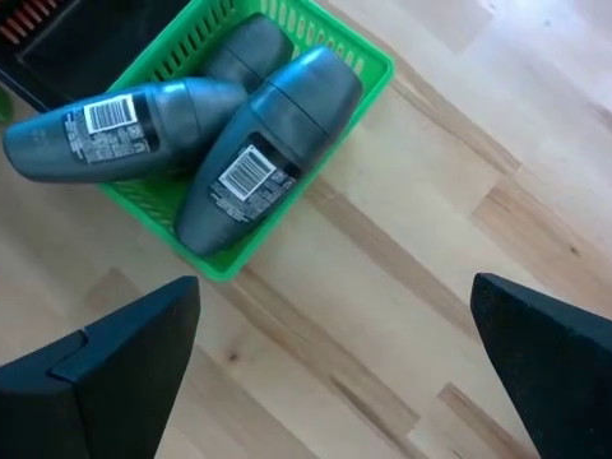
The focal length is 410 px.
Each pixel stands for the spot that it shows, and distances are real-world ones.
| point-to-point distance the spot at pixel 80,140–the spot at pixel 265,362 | 6.2 in |
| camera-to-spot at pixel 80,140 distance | 7.4 in |
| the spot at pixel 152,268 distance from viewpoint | 10.2 in |
